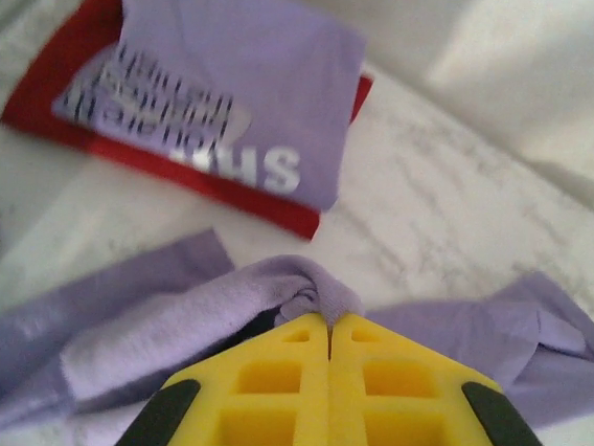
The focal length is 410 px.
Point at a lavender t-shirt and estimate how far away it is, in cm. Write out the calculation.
Pixel: (226, 79)
Opposite edges: (121, 33), (350, 117)
Size in the image = sqrt((350 - 121)^2 + (117 - 33)^2) = 244 px
Actual size ≈ 18.6 cm
Depth = focal length * actual size / size in the image = 410 * 18.6 / 244 = 31.3 cm
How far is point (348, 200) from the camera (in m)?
0.413
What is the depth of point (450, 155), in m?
0.513
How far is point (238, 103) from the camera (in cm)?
31.1
